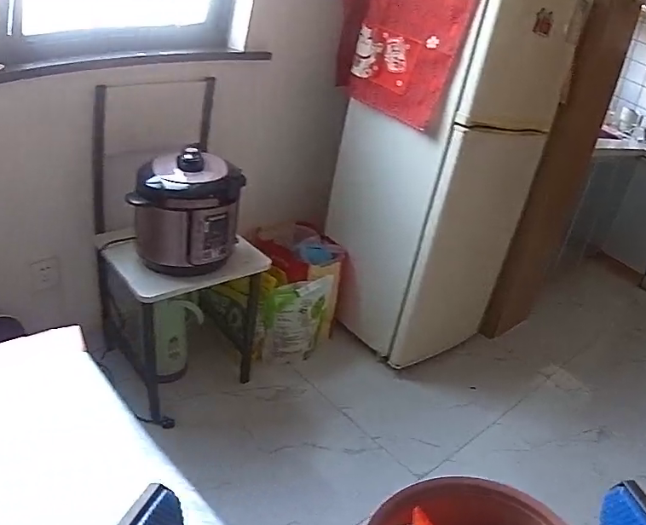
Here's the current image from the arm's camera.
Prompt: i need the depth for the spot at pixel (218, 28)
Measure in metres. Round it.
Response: Looks like 1.55 metres.

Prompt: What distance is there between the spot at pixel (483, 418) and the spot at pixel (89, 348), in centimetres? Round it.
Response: ~131 centimetres

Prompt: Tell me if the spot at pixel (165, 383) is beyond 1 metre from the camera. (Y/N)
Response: Y

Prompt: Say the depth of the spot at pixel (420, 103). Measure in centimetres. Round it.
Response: Its depth is about 142 centimetres.

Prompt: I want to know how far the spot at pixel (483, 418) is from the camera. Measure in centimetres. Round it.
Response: Roughly 161 centimetres.

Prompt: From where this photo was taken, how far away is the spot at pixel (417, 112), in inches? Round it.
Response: It's 56 inches away.

